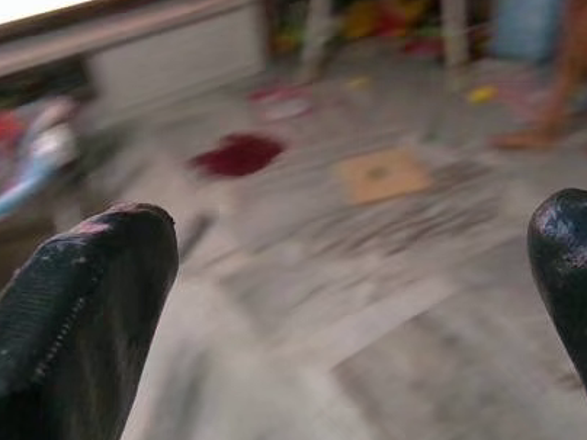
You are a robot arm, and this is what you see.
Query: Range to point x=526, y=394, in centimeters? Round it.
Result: I'd estimate 93 centimeters.
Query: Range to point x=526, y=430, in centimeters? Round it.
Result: I'd estimate 89 centimeters.
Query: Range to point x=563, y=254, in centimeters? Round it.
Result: I'd estimate 9 centimeters.
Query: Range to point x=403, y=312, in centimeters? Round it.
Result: I'd estimate 109 centimeters.
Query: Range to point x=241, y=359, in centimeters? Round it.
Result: I'd estimate 106 centimeters.
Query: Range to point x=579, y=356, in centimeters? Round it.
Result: I'd estimate 8 centimeters.
